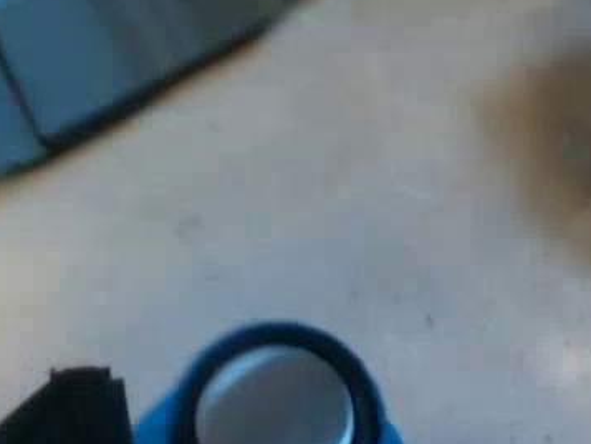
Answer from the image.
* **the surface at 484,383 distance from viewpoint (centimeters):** 19
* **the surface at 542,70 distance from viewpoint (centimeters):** 23
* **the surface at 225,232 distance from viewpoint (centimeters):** 20
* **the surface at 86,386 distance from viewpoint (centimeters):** 11
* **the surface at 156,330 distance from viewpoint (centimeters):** 19
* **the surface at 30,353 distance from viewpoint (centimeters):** 19
